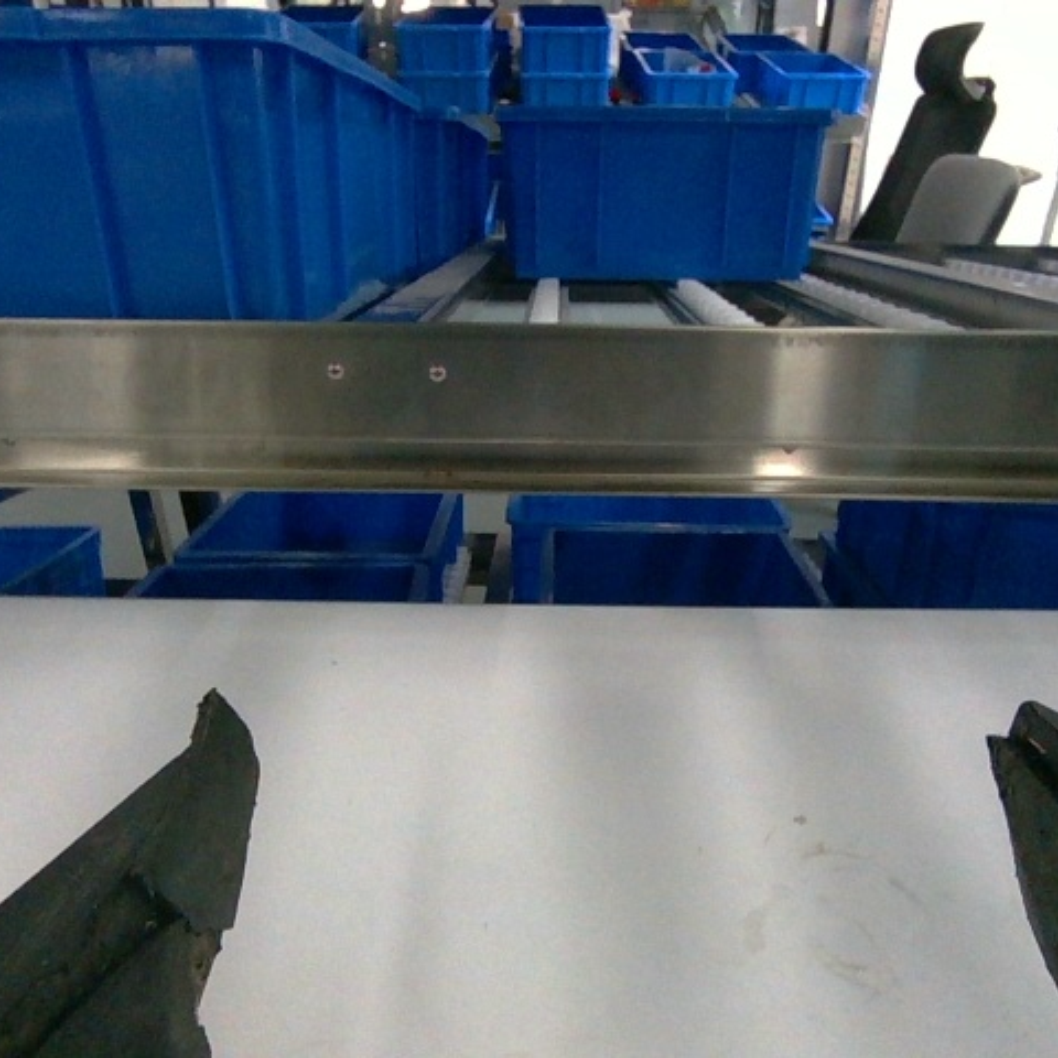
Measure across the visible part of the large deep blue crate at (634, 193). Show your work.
Actual span ≈ 31.8 cm
Endpoints: (507, 192), (813, 195)
Span in the image = √((813 - 507)² + (195 - 192)²) = 306 px
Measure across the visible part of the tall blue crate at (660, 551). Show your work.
Actual span ≈ 40.2 cm
Endpoints: (512, 551), (799, 551)
Span in the image = 799 - 512 = 287 px
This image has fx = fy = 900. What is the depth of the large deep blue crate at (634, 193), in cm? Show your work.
Distance = focal length · actual span / span in the image = 900 · 31.8 / 306 = 93.5 cm
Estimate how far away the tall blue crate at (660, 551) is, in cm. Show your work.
Distance = focal length · actual span / span in the image = 900 · 40.2 / 287 = 126.1 cm
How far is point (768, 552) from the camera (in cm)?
124.2
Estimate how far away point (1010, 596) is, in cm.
87.4
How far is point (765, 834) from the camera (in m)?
0.423
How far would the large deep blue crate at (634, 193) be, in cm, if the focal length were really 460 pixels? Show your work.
Distance = focal length · actual span / span in the image = 460 · 31.8 / 306 = 47.8 cm
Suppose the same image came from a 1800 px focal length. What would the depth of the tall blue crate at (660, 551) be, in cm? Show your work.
Distance = focal length · actual span / span in the image = 1800 · 40.2 / 287 = 252.1 cm
